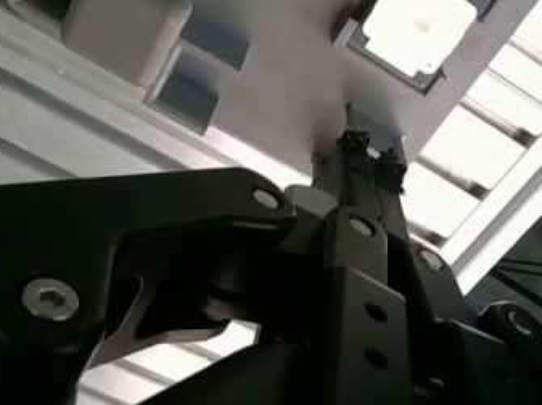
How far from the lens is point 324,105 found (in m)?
0.34

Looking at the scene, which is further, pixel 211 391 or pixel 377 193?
pixel 377 193

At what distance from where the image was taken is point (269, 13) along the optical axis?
0.32 metres

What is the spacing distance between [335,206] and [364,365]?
59mm

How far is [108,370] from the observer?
1.499ft

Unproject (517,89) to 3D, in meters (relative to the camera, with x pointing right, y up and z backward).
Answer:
(0.131, 0.060, -0.334)

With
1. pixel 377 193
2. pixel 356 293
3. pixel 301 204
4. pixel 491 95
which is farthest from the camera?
pixel 491 95

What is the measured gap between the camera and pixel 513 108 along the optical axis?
0.34 m

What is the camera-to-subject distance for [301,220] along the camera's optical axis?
0.12 m

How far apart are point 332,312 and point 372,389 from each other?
1.5cm

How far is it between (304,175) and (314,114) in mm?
40

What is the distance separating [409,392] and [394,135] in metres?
0.27

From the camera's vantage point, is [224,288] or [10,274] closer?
[10,274]

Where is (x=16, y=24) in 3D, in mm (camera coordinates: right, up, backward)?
(-129, 90, -335)

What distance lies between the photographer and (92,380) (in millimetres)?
463

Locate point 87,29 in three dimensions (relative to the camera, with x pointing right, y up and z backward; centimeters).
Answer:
(-5.1, 4.8, -18.3)

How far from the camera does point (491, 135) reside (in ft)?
1.14

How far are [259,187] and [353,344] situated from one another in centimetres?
4.4

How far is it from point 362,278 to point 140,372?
38.6 centimetres

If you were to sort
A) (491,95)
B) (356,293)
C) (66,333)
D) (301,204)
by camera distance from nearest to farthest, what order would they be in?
(66,333) → (356,293) → (301,204) → (491,95)

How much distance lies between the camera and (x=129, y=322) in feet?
0.34

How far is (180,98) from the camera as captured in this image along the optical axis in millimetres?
315

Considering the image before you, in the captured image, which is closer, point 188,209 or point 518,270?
point 188,209
